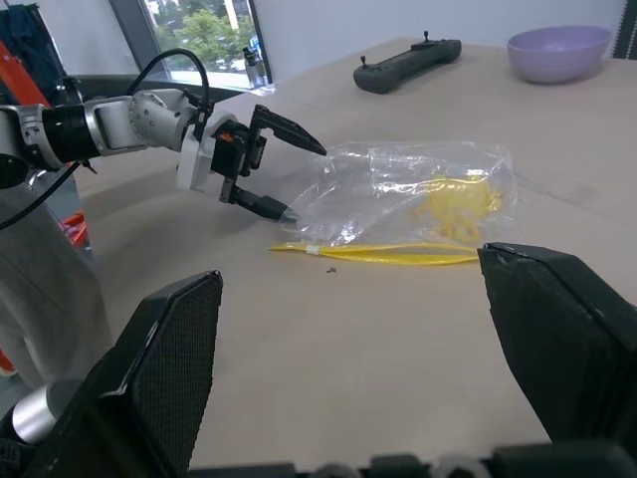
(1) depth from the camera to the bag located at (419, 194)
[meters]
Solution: ~0.365 m
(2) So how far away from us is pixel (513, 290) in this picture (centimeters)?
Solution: ~8.2 cm
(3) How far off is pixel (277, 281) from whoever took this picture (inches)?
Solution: ~12.7 in
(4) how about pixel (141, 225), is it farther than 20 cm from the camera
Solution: Yep
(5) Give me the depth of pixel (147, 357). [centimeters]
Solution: ~6.3 cm
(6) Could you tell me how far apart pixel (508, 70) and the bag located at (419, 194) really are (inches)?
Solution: ~16.6 in
